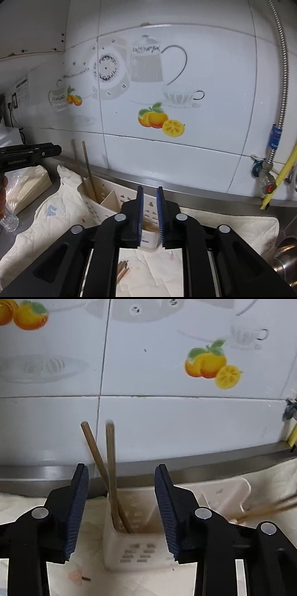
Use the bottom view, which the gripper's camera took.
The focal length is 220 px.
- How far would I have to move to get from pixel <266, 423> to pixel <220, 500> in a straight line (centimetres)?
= 19
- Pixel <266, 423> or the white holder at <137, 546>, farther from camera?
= pixel <266, 423>
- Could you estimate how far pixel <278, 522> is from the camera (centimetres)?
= 42
